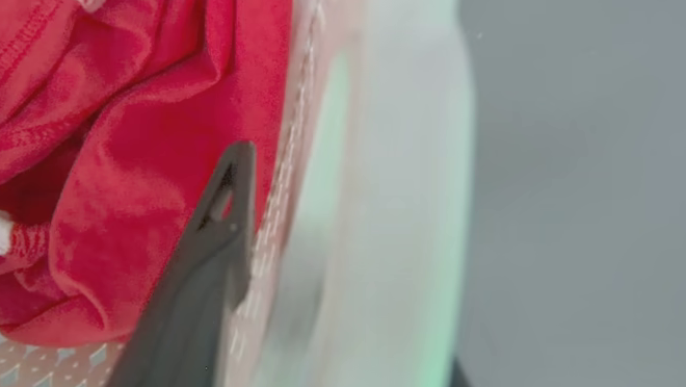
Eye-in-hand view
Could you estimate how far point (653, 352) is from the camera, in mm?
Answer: 248mm
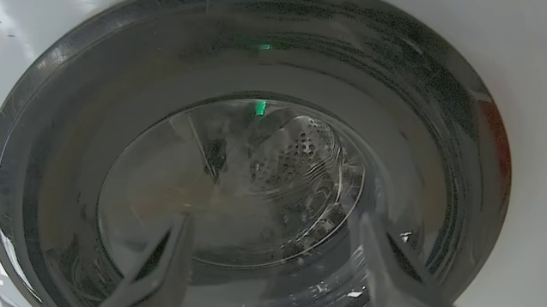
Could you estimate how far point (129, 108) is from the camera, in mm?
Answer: 342mm
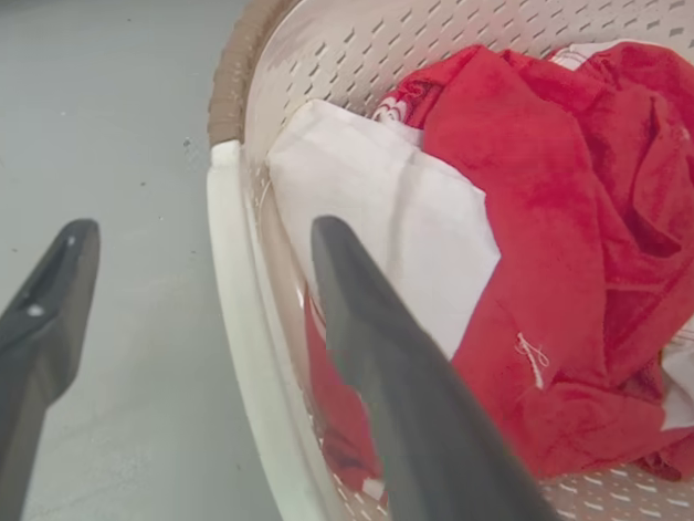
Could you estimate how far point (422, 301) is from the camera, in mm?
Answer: 266mm
